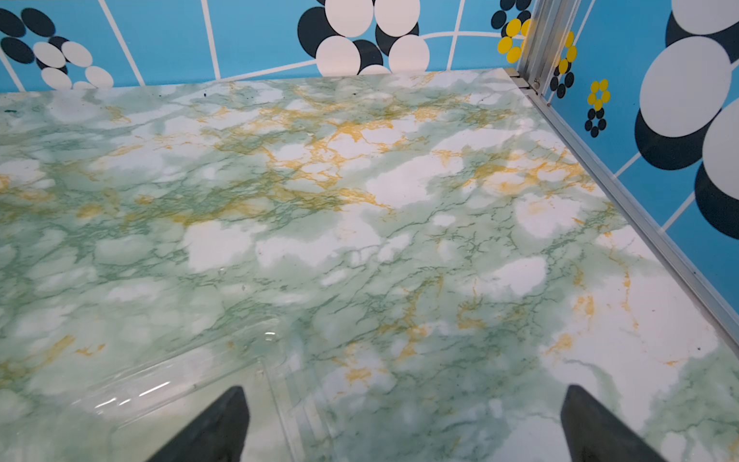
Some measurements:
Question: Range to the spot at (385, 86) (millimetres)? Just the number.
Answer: 385

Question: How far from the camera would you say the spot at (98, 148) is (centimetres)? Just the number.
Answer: 29.9

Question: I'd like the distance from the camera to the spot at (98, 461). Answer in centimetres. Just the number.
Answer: 15.7

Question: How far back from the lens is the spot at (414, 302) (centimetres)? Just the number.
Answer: 20.6

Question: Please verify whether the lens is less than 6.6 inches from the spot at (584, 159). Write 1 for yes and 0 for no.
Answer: 0

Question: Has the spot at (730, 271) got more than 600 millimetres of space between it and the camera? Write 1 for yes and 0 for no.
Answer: 0

